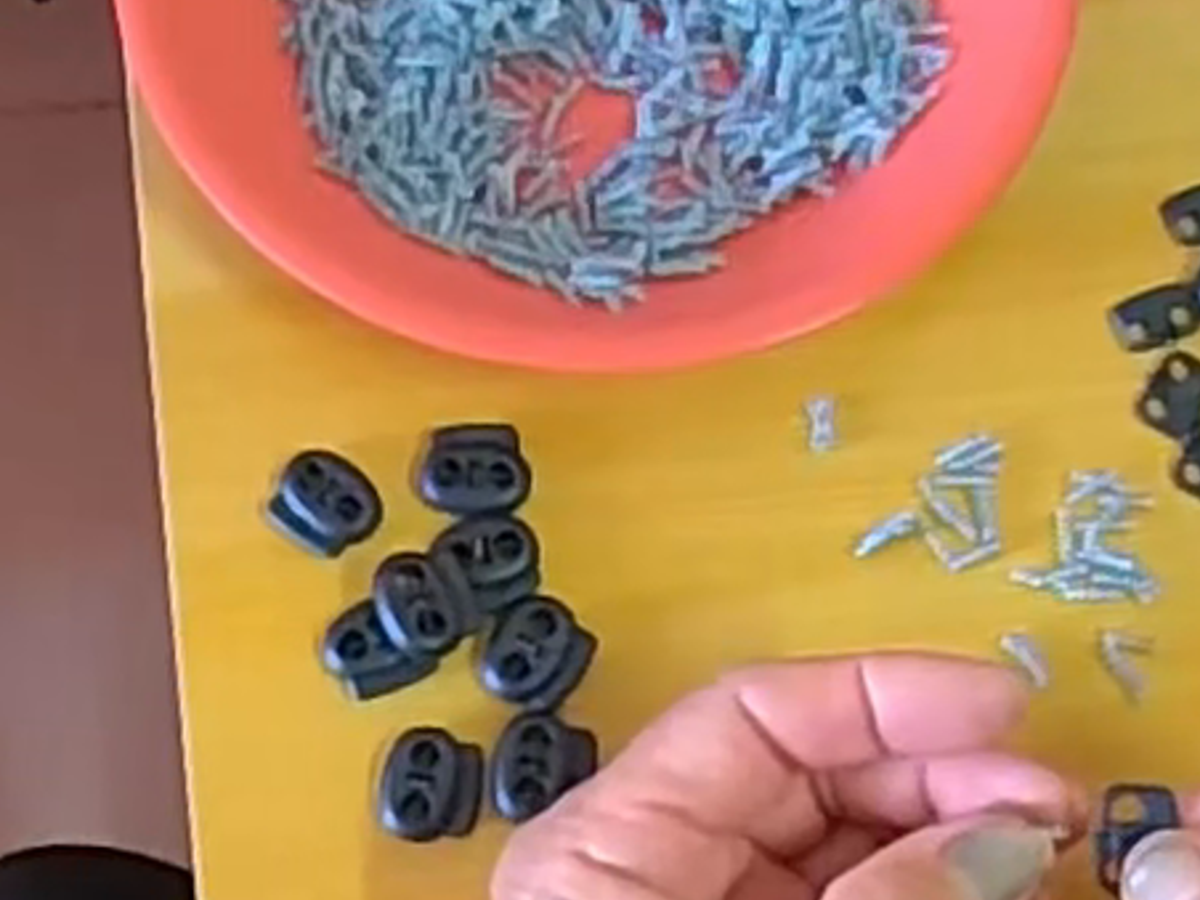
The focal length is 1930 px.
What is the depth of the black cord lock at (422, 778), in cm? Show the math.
Endpoints: (427, 726), (427, 843)
True size ≈ 2.2 cm
Apparent size = 843 − 726 = 117 px
Depth = focal length × true size ÷ apparent size = 1930 × 2.2 ÷ 117 = 36.3 cm
